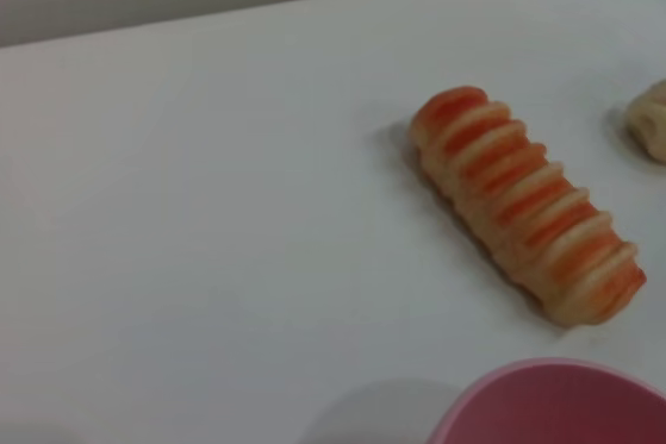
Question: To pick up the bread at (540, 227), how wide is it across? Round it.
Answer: 5cm, roughly.

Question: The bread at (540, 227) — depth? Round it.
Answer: 36cm, roughly.

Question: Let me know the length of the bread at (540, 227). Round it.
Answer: 14cm, roughly.

